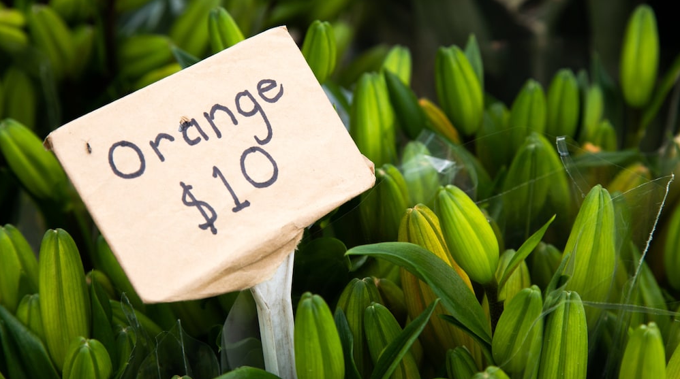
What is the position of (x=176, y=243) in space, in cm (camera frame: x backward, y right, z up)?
(-31, -7, -2)

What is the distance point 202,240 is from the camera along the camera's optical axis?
0.32 meters

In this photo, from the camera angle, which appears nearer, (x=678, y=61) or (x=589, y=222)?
(x=589, y=222)

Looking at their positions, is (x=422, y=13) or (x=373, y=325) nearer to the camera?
(x=373, y=325)

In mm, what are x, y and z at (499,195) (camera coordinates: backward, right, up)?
(-437, 101, -4)

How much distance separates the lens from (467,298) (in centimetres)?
35

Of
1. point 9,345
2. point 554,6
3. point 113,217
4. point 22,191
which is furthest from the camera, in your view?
point 554,6

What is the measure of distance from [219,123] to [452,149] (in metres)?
0.18

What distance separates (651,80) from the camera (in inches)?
23.5

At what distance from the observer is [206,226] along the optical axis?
0.32 m

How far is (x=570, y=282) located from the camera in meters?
0.38

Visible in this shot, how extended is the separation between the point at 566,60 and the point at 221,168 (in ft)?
1.75

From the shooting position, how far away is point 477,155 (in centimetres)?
53

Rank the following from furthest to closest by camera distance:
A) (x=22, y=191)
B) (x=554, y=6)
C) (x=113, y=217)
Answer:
(x=554, y=6), (x=22, y=191), (x=113, y=217)

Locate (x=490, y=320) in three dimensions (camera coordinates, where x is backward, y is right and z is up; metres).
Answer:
(-0.37, 0.08, -0.07)

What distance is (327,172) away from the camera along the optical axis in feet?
1.13

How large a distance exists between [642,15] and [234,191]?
0.45m

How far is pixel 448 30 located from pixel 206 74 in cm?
56

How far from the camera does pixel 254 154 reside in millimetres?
338

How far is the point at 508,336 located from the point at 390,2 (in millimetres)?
717

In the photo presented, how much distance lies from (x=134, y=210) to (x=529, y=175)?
10.0 inches

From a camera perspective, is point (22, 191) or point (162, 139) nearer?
point (162, 139)

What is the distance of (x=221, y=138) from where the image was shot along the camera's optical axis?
0.34 m
